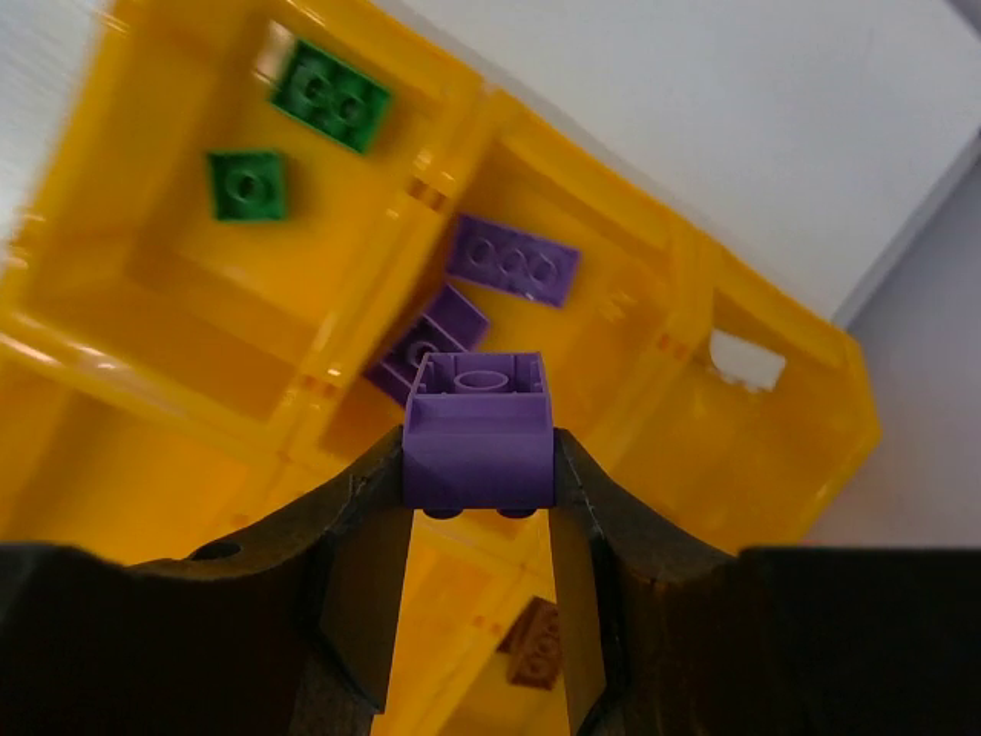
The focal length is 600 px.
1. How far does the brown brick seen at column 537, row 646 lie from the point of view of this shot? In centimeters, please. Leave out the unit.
37.4
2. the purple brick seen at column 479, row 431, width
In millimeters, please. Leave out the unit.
32
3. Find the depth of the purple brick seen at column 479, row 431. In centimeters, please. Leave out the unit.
12.8
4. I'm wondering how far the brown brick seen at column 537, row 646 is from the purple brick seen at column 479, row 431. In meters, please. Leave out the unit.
0.296
